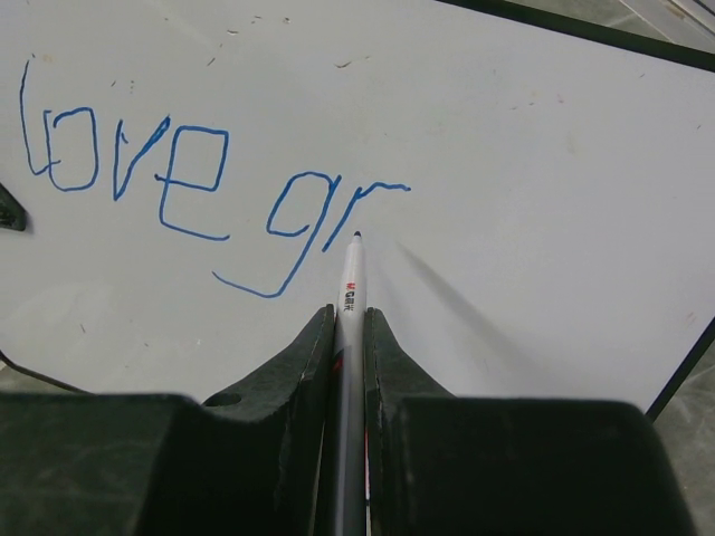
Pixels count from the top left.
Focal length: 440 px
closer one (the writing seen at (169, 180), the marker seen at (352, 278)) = the marker
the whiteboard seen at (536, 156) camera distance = 19.0 cm
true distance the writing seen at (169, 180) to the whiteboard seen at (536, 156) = 18.5 cm
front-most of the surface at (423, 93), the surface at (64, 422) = the surface at (64, 422)
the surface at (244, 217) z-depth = 23.4 cm
